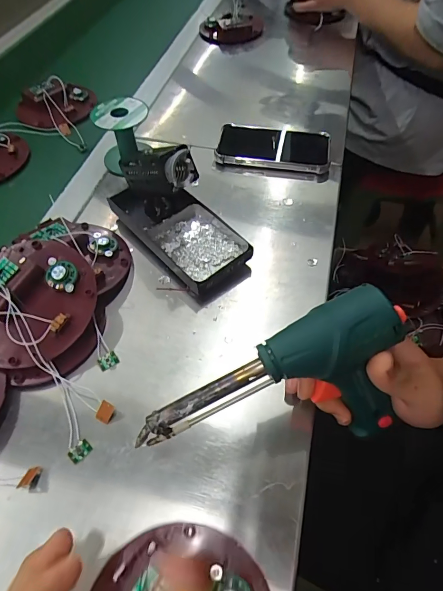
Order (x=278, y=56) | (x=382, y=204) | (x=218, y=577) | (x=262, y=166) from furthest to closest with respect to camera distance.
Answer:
(x=382, y=204), (x=278, y=56), (x=262, y=166), (x=218, y=577)

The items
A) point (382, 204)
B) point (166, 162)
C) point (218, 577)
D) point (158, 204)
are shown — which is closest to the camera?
point (218, 577)

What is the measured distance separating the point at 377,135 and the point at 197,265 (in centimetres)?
62.7

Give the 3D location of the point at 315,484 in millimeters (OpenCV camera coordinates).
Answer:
(104, 207, 410)

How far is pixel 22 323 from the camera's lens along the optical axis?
0.318m

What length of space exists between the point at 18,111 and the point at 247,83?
521 millimetres

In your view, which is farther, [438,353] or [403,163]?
[403,163]

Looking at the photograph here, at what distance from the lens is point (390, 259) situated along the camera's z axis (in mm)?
717

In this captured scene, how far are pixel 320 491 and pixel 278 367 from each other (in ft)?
0.833

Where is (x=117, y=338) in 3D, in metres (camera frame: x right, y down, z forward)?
(-0.114, 0.046, 0.408)

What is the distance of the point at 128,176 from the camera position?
0.388m

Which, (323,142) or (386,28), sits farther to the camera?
(386,28)

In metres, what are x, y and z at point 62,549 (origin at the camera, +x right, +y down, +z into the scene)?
(-0.088, 0.140, 0.206)

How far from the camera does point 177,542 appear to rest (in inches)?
9.95

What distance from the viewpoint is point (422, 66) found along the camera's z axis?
701mm

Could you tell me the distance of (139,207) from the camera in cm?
43.5

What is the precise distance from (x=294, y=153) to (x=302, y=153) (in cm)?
1.1

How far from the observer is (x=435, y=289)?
721 mm

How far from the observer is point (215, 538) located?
0.845 feet

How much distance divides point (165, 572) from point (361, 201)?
1110 mm

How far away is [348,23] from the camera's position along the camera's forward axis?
2.453 ft

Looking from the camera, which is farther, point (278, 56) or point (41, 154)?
point (278, 56)
